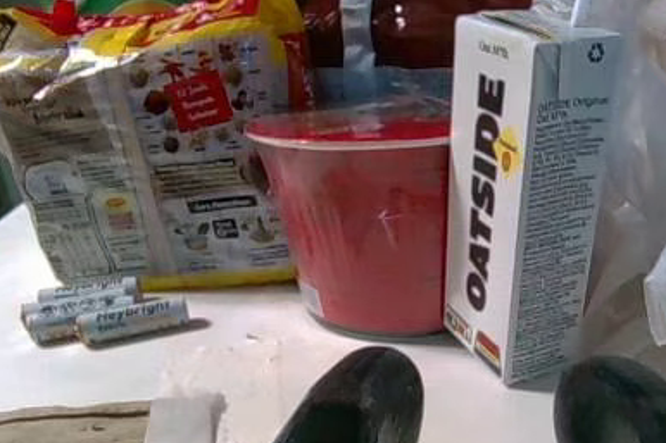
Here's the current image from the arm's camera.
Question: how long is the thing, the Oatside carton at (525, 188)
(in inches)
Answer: ~4.8 inches

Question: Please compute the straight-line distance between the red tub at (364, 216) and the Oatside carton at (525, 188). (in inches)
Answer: ~2.9 inches

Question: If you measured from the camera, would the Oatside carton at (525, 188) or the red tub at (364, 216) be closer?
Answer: the Oatside carton

